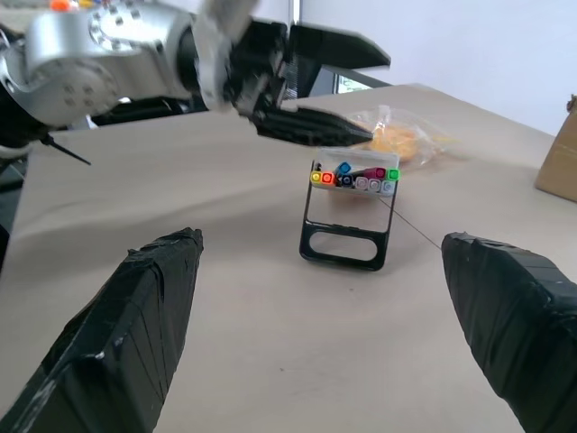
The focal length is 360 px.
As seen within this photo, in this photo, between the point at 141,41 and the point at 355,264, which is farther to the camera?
the point at 355,264

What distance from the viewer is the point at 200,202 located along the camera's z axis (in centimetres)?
40.0

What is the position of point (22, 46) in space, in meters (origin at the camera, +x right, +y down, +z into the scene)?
(-0.176, -0.115, 0.235)

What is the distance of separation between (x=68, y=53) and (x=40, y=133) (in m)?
0.079

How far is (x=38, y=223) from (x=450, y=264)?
1.360 ft

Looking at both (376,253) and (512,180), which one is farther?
(512,180)

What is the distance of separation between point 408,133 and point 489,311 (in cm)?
41.9

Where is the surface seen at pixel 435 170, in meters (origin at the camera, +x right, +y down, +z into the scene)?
(0.206, -0.062, 0.476)

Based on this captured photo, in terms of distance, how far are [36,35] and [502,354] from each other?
29.5cm

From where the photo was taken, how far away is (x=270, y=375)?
236mm

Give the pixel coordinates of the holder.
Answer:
[350, 217]

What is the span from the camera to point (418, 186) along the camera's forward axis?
0.443m

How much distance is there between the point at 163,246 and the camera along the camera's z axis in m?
0.084

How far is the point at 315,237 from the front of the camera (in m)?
0.337

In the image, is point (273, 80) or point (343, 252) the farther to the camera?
point (343, 252)

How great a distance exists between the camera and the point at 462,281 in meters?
0.089

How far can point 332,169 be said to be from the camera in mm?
298

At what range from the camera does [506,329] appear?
0.071 m
